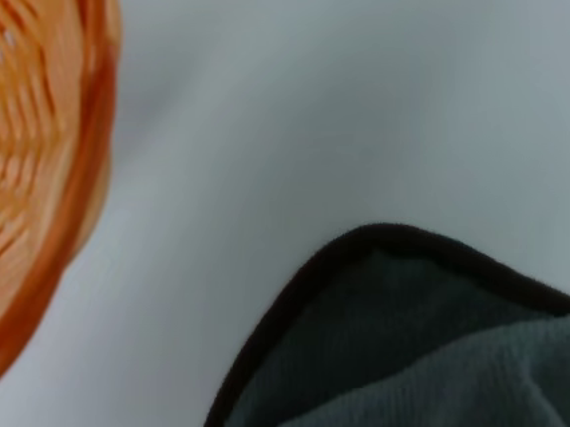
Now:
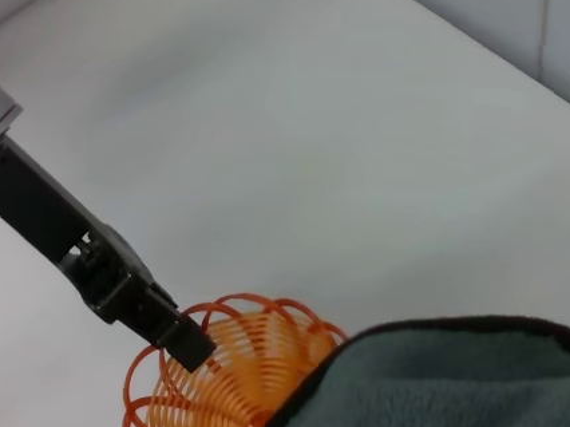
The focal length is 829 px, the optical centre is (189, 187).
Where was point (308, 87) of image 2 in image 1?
out of view
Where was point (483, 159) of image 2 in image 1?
out of view
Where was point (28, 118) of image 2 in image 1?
out of view
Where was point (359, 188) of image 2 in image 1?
out of view
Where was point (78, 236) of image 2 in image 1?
out of view
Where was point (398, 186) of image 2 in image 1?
out of view
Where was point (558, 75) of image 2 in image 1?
out of view
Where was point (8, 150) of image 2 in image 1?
out of view
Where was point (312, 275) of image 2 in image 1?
out of view
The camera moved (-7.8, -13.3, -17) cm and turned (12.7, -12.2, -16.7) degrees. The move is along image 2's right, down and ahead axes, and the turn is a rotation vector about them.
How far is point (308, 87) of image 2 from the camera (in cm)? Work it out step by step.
Same point in image 1: out of view, so can't triangulate
Depth: about 54.5 cm
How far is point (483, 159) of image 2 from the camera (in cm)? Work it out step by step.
Same point in image 1: out of view, so can't triangulate
Depth: about 50.5 cm
